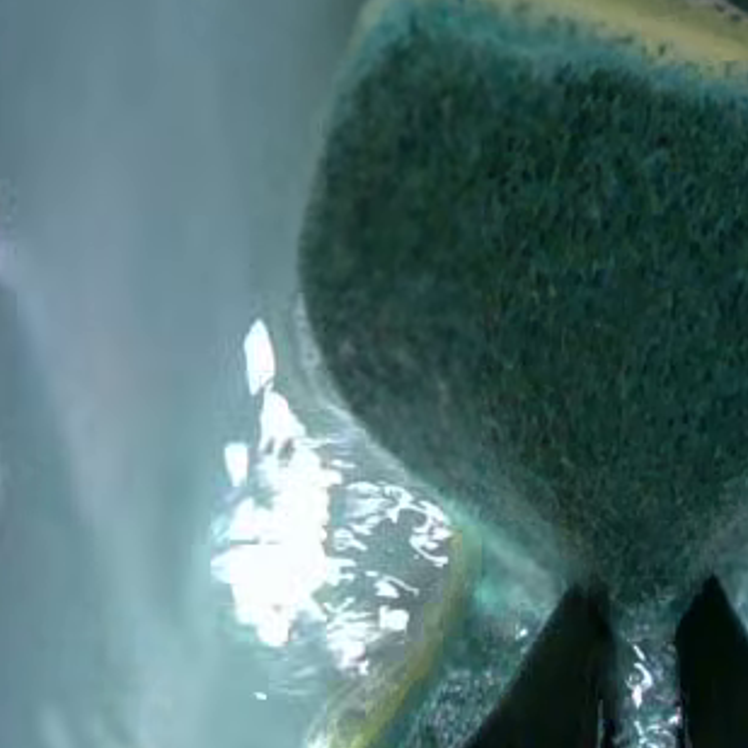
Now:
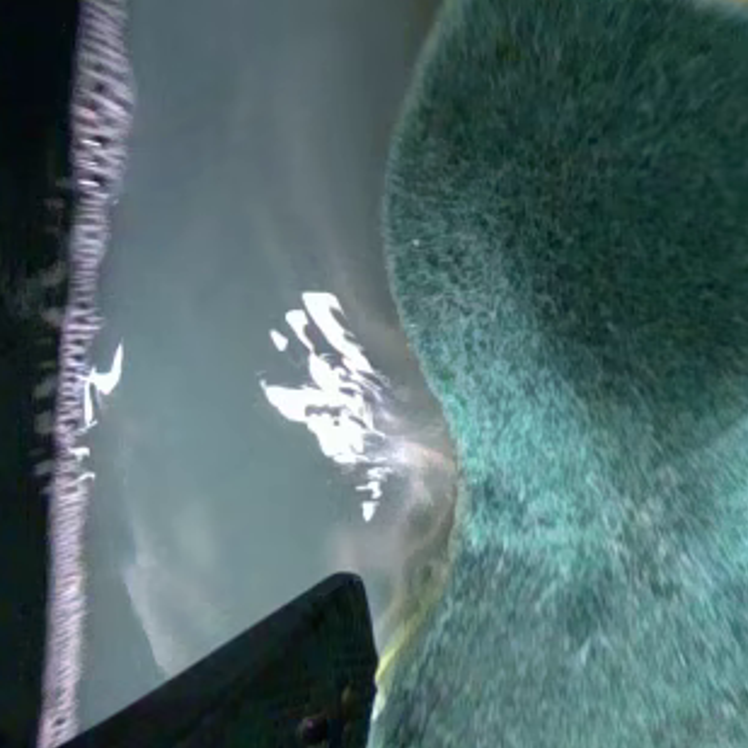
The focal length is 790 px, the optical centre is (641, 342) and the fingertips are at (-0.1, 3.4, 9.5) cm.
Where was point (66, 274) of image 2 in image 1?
out of view
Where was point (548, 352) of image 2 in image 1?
[500, 476]
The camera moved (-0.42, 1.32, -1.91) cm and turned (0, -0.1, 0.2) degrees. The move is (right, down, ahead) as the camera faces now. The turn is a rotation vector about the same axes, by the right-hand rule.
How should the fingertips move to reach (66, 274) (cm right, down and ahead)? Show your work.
Match in image 1: out of view, so can't triangulate
Depth ≈ 10.7 cm
Right of the camera = (x − centre x) × depth ÷ focal length = (66 − 641) × 10.7 ÷ 790 = -7.8 cm
Down from the camera = (y − centre y) × depth ÷ focal length = (274 − 342) × 10.7 ÷ 790 = -0.9 cm
Offset = (right, down, depth) − fingertips = (-7.8, -0.9, 10.7) − (-0.1, 3.4, 9.5) = (-7.7, -4.3, 1.2) cm
If I closed now, would that point be between the fingertips? no
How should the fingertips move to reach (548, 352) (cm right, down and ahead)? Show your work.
Match in image 1: (500, 476)
Lens distortion: small
Without the rotation = (500, 476) rotated by (0, 0.1, -0.2) degrees = (502, 476)
Disparity in y = 476 − 352 = 124 px
Pixels from centre = 476 − 342 = 134 px
Depth = (focal length × move down − pixels from centre × move ahead) ÷ disparity = (790 × 1.32 − 134 × (-1.91)) ÷ 124 = (1042.8 − (-255.94)) ÷ 124 = 1298.74 ÷ 124 = 10.5 cm
Right of the camera = (x − centre x) × depth ÷ focal length = (548 − 641) × 10.5 ÷ 790 = -1.2 cm
Down from the camera = (y − centre y) × depth ÷ focal length = (352 − 342) × 10.5 ÷ 790 = 0.1 cm
Offset = (right, down, depth) − fingertips = (-1.2, 0.1, 10.5) − (-0.1, 3.4, 9.5) = (-1.1, -3.3, 1.0) cm
If I closed now, would that point be between the fingertips? no
